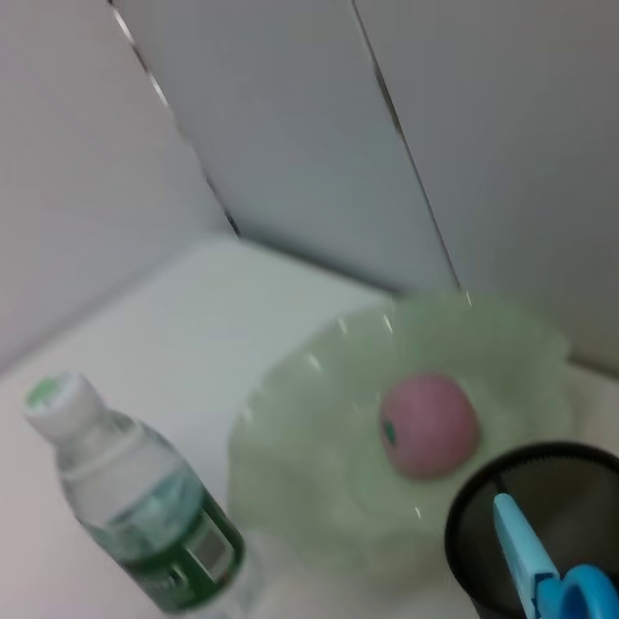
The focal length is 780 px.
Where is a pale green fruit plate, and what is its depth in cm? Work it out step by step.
Pixel: (312, 480)
Opposite edges: (268, 531), (526, 312)
Size in pixels = √((526 − 268)² + (531 − 312)²) = 338 px
True size ≈ 20.1 cm
Distance from the camera = focal length × true size / size in pixels = 780 × 20.1 / 338 = 46.4 cm
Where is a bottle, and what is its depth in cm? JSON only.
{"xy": [137, 497], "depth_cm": 38.3}
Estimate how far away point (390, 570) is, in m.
0.435
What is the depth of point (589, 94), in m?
0.360
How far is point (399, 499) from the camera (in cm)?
46.7
